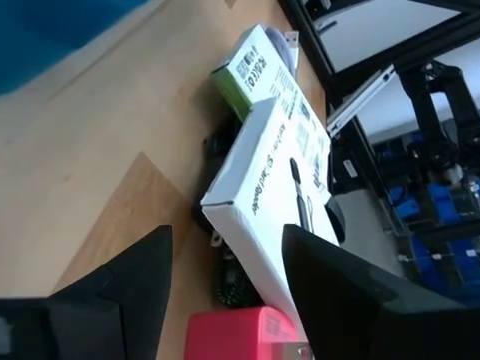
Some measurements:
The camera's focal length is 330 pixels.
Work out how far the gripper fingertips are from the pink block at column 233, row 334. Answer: about 5 cm
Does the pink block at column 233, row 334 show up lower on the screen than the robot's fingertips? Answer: yes
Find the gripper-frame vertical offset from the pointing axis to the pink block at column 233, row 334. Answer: down: 5 cm
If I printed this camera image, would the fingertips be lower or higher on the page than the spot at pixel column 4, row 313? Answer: higher
